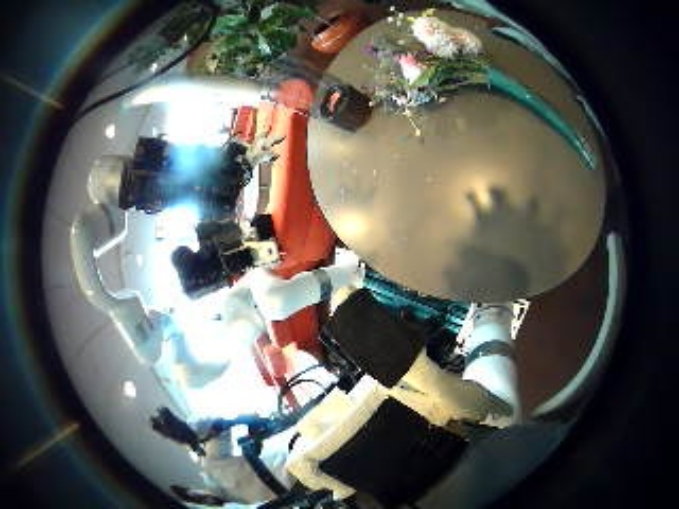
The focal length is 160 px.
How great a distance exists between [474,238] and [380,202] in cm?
21.5

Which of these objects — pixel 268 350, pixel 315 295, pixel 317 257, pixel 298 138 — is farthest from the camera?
pixel 268 350

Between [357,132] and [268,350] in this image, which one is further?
[268,350]

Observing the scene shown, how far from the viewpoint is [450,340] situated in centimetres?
32.9

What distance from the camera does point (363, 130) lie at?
0.357 meters

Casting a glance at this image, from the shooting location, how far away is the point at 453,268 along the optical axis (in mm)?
262

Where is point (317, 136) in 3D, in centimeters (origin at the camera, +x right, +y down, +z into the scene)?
(-6.1, -40.4, 49.2)

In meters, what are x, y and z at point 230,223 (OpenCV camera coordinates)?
(-0.119, -0.031, 0.162)

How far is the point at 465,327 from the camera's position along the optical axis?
289mm

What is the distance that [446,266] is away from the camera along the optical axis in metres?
0.271

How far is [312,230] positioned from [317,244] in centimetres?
16.1

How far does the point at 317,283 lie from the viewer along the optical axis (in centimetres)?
42.9

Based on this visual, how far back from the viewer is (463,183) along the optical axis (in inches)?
8.89

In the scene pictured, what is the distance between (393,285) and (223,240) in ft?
1.411

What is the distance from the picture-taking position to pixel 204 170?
0.114 m

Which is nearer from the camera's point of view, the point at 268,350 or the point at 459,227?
the point at 459,227

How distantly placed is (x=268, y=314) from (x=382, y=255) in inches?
12.26
